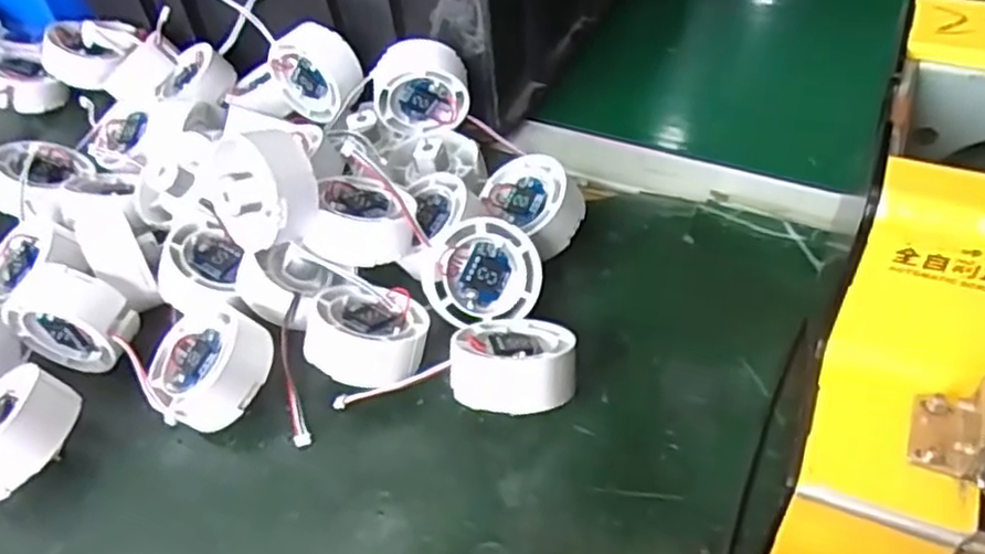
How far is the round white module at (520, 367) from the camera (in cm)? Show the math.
Edges: (448, 362), (576, 362)
Actual span ≈ 5.6 cm
Span in pixels = 576 - 448 = 128 px
Focal length ≈ 780 px
Depth = focal length × actual span / span in pixels = 780 × 5.6 / 128 = 34.1 cm
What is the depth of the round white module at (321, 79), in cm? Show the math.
Edges: (278, 39), (332, 120)
Actual span ≈ 5.9 cm
Span in pixels = √((332 - 278)² + (120 - 39)²) = 97 px
Depth = focal length × actual span / span in pixels = 780 × 5.9 / 97 = 47.4 cm
